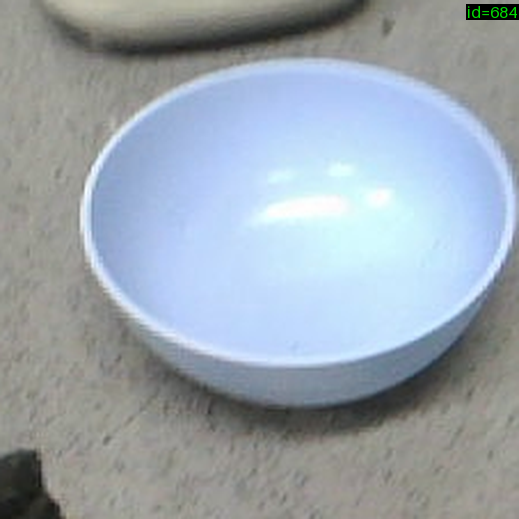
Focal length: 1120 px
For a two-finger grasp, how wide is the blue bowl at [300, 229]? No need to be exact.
127 millimetres, roughly.
